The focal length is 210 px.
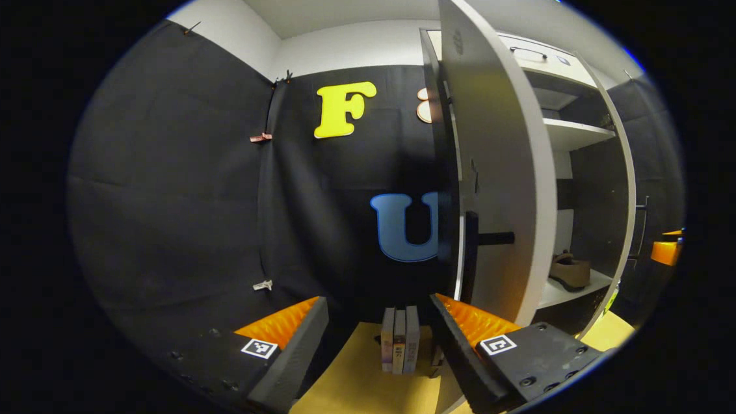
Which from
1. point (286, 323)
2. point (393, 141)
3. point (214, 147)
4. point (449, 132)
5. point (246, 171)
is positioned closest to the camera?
point (286, 323)

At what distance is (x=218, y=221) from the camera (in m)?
0.594

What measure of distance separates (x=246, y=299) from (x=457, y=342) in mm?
855

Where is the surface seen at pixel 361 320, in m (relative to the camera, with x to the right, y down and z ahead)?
(-0.038, 0.642, 0.890)

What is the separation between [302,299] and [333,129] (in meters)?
0.899

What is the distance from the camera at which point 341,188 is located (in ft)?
2.871

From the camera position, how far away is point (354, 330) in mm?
885

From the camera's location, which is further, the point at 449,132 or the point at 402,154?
the point at 402,154

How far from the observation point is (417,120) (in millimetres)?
835

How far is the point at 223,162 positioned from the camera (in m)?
0.616

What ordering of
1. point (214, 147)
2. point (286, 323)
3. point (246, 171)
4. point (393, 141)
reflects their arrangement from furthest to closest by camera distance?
1. point (393, 141)
2. point (246, 171)
3. point (214, 147)
4. point (286, 323)

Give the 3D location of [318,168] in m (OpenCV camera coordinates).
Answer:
(-0.217, -0.188, 0.871)

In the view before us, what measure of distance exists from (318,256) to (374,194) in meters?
0.395

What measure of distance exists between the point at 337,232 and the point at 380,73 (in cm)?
91.0

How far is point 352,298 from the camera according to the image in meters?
0.886

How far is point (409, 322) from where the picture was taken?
1.691ft

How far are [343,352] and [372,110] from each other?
1199 millimetres

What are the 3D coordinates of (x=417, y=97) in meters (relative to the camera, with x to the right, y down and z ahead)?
(0.227, -0.583, 0.829)

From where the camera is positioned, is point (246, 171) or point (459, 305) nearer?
point (459, 305)

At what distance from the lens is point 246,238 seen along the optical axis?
0.718 meters

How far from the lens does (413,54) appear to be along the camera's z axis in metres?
0.819

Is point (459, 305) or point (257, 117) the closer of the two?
point (459, 305)

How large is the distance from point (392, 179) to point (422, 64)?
735mm
